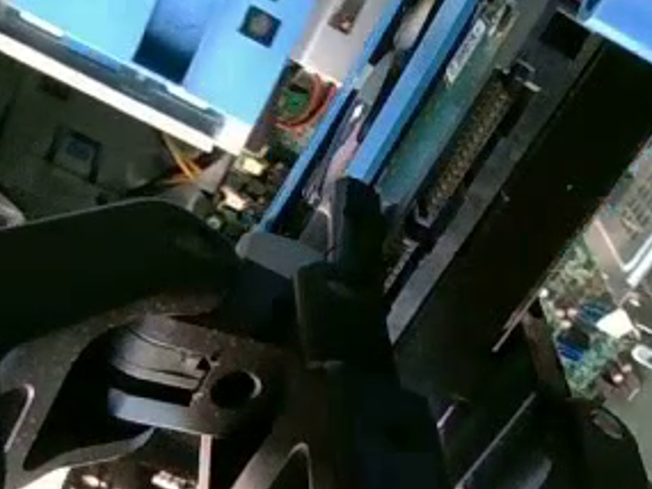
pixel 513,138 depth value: 0.131 m
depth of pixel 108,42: 0.281 m
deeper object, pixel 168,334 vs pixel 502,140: pixel 502,140
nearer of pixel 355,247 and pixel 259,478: pixel 259,478
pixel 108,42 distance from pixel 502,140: 0.180 m
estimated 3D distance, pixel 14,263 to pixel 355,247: 0.051 m
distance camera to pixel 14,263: 0.094 m
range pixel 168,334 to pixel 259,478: 0.020 m
